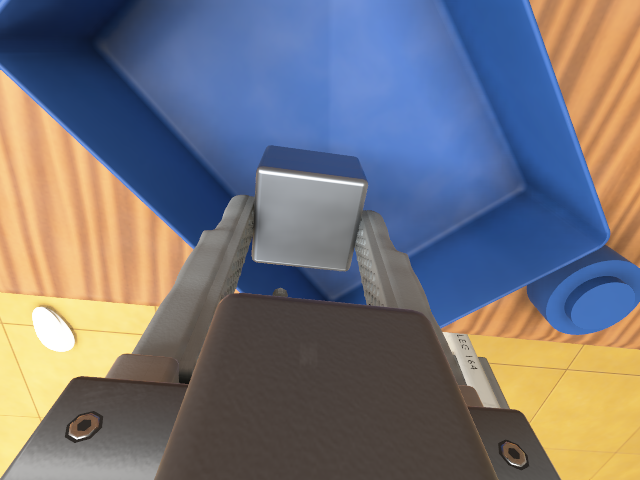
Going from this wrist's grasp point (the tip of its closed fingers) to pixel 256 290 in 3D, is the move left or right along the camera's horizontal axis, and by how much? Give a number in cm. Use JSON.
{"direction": "left", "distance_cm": 4.0}

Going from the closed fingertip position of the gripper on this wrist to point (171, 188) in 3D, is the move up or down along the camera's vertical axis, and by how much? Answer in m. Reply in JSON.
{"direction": "up", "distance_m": 0.024}

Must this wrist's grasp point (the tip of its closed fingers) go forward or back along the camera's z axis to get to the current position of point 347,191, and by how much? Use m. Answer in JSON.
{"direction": "back", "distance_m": 0.019}

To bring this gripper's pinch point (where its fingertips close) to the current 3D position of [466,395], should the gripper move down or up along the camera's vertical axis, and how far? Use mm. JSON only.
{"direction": "down", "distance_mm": 45}

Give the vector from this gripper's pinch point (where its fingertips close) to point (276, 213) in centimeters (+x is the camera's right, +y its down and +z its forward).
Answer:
(-1.3, -0.1, -1.5)

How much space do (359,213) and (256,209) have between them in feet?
0.148

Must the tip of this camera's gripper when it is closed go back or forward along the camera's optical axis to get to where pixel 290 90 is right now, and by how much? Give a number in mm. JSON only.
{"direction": "forward", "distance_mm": 98}

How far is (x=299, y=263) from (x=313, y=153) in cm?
5.4

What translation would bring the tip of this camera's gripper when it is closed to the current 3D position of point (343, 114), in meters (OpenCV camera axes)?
(0.025, -0.089, 0.108)

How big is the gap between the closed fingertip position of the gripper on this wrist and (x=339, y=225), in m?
0.019

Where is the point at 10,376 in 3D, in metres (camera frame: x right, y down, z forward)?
(-1.350, 0.595, 1.528)

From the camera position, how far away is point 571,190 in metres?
0.232

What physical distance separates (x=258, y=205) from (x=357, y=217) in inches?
1.72

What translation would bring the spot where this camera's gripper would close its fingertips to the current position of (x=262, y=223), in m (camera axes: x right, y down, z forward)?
(-0.019, 0.003, -0.013)

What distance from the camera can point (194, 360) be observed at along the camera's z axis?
7.8 centimetres

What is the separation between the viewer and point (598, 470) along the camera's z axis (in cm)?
202.2

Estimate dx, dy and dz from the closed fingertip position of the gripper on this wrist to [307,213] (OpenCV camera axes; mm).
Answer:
(1, -1, -15)

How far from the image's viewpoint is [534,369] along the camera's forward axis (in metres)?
1.586

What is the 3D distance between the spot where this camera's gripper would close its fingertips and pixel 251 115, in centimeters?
14.6

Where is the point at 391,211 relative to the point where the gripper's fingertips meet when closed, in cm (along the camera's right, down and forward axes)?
(7.1, -1.6, 15.0)
